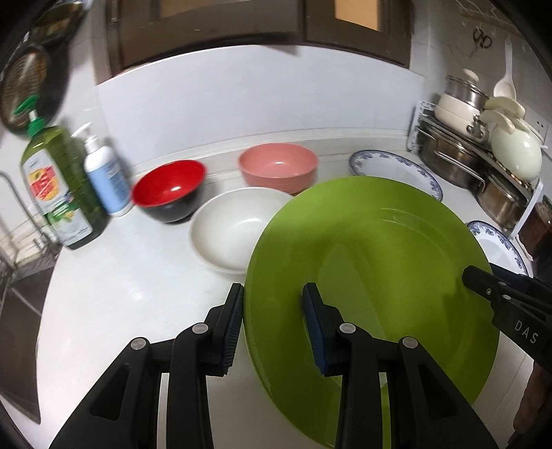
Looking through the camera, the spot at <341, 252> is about 6.1 inches away.
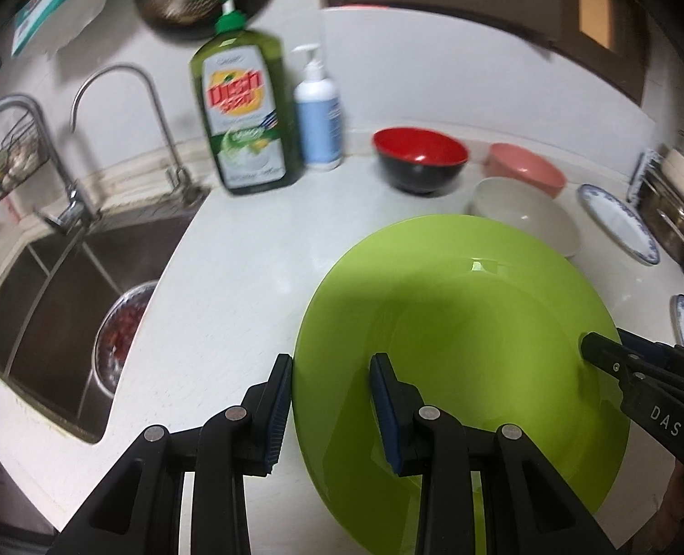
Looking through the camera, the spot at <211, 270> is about 9.9 inches away.
